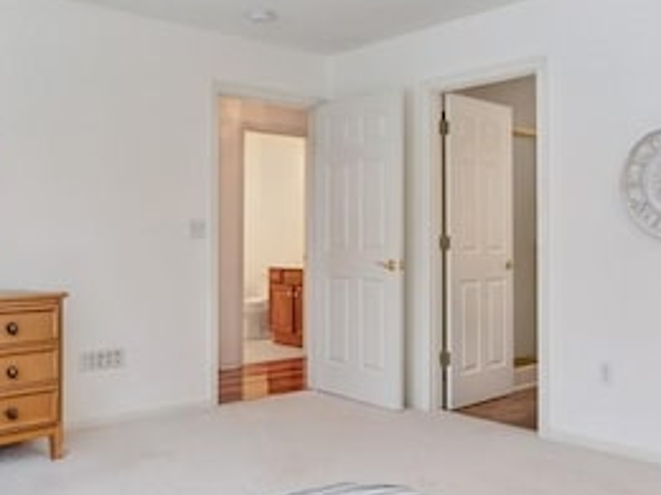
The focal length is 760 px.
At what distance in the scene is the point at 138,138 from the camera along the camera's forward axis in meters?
4.67

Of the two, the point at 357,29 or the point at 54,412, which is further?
the point at 357,29

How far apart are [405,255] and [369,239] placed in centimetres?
27

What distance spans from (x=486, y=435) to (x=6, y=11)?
11.9 feet

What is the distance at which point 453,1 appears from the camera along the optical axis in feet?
14.6

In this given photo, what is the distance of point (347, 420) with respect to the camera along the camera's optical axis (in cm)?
477

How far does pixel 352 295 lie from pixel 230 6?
7.06 ft

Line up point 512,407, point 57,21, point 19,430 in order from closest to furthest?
point 19,430 → point 57,21 → point 512,407

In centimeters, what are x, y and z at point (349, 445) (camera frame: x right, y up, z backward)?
(10, -109, -419)

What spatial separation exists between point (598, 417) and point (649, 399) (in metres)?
0.32

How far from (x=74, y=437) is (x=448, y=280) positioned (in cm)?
256

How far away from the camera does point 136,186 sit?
15.3 feet

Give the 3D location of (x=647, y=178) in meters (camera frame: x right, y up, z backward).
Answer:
(1.62, 0.35, -3.93)

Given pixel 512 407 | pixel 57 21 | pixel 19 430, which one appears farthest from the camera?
pixel 512 407

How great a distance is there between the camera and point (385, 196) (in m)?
5.11

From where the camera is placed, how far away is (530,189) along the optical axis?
6541 millimetres

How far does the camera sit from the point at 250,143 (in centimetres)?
929

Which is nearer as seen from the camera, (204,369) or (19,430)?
(19,430)

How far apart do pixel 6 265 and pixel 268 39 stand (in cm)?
234

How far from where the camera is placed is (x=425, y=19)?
15.8 ft

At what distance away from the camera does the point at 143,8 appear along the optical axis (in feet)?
14.7

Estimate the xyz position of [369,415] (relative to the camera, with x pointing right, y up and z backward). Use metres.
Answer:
(0.25, -1.08, -4.92)

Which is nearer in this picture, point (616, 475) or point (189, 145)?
point (616, 475)
